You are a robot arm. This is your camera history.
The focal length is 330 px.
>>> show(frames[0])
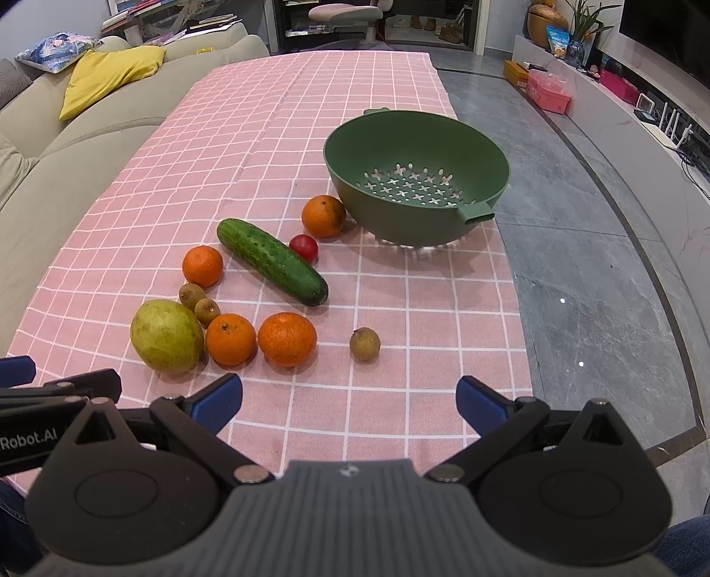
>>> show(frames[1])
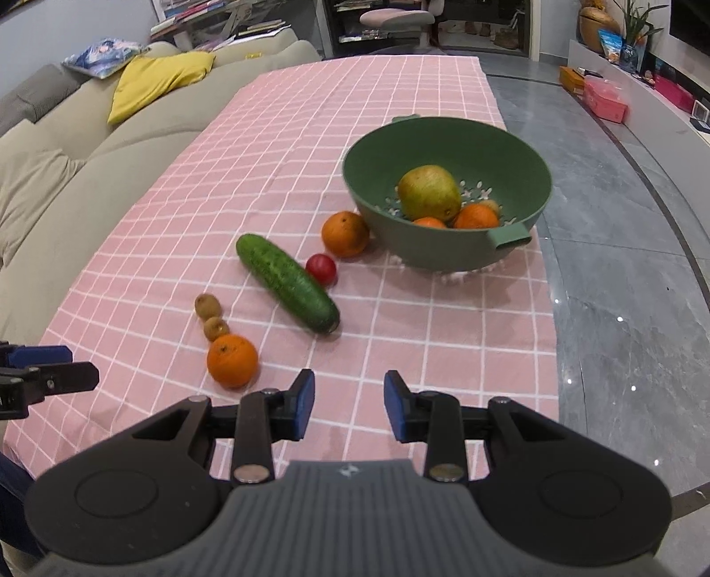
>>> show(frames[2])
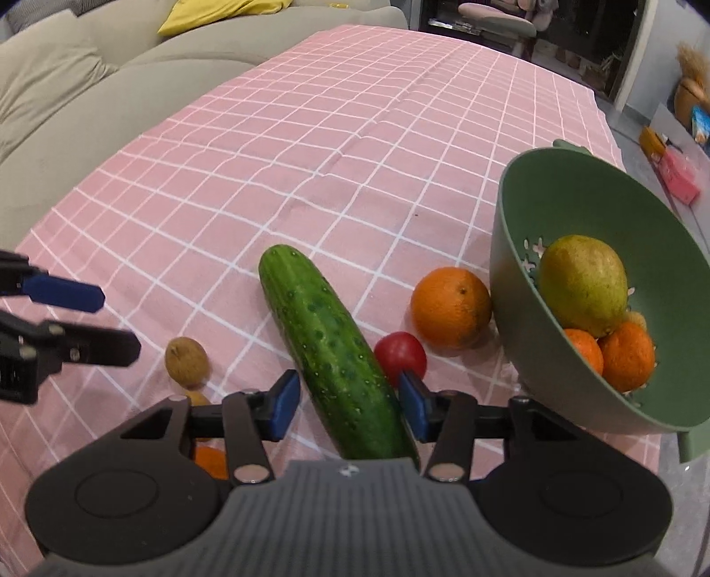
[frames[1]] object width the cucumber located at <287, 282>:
3.6 cm
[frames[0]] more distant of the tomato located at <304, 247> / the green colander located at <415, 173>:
the green colander
